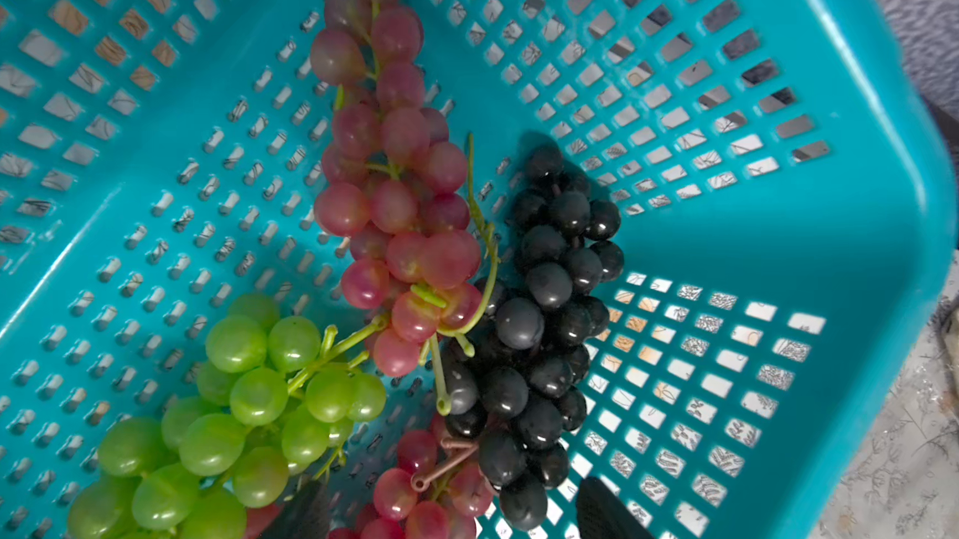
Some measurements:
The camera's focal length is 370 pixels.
If the hand keeps moving straight where it points, how far until the fingertips are level with the teal basket located at column 860, row 195? In centimeters, please.
=> Estimated 5.7 cm.
Across and up/down, how far is the teal basket located at column 860, row 195 from where the TCP is pointing? In centimeters, please.
=> Move the gripper 13.3 cm to the right and 5.7 cm up.
